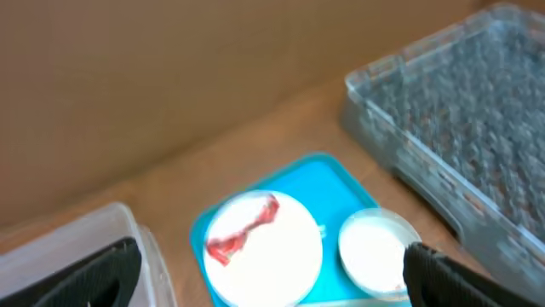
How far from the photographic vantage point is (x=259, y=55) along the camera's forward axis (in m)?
0.53

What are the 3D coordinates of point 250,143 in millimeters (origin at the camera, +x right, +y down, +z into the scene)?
(-50, -23, 606)

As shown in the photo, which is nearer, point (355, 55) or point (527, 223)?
point (527, 223)

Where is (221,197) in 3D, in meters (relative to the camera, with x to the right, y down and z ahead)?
(-0.099, 0.082, 0.529)

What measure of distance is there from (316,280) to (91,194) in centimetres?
46.5

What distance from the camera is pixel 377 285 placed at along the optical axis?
0.40 metres

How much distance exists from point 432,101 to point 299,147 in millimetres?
312

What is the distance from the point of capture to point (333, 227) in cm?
47.5

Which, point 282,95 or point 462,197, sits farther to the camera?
point 282,95

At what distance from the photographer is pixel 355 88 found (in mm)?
545

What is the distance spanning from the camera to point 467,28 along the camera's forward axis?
0.65 m

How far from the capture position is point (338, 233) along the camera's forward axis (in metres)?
0.47

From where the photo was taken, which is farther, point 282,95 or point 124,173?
point 282,95

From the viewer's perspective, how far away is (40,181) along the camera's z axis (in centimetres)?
48.1

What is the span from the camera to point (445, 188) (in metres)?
0.43

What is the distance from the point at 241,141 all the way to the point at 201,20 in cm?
26.1

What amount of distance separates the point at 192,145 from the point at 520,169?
25.01 inches

